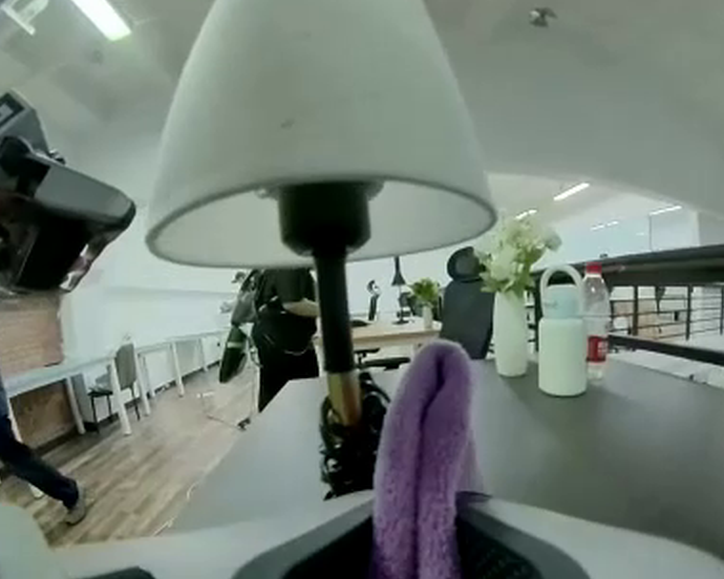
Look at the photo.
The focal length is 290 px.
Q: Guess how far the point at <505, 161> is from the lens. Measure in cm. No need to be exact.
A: 265
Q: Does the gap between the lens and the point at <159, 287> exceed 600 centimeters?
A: No.
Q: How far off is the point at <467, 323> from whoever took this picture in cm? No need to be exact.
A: 113
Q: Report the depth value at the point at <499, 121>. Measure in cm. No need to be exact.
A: 259
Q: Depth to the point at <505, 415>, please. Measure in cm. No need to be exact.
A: 36
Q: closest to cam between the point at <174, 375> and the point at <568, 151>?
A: point at <568, 151>
